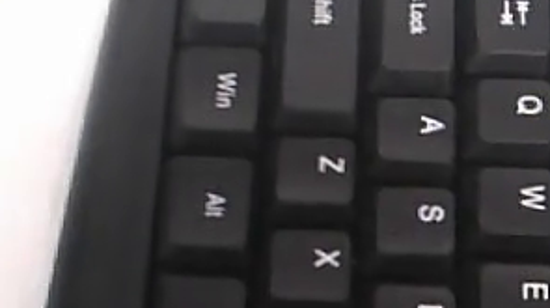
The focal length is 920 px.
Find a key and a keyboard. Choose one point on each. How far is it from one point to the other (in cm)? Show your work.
Key: pixel (319, 45), depth ~ 18.3 cm
Keyboard: pixel (481, 187), depth ~ 17.2 cm
Offset across the image ~ 4.2 cm
Depth offset = 18.3 - 17.2 = 1.1 cm
Distance = sqrt(offset across the image**2 + depth offset**2) = sqrt(4.2**2 + 1.1**2) = 4.3 cm
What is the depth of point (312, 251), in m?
0.168
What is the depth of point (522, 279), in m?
0.166
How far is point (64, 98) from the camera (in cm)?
19.9
